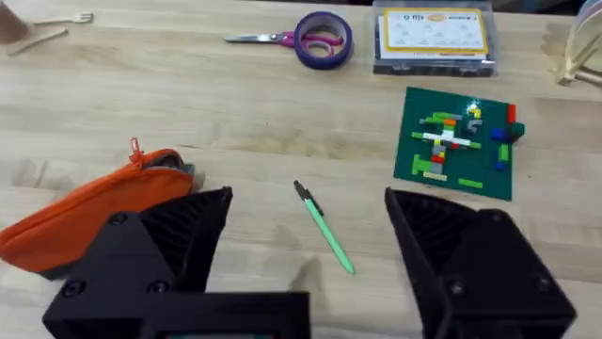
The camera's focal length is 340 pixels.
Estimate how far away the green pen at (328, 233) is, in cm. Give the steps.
Actual size ≈ 14.6 cm
Edge pixels: (296, 181), (353, 273)
Size in the image = √((353 - 296)² + (273 - 181)²) = 108 px
Distance = focal length × actual size / size in the image = 340 × 14.6 / 108 = 46.0 cm
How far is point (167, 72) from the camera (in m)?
0.592
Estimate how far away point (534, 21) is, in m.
0.601
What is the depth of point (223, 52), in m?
0.604
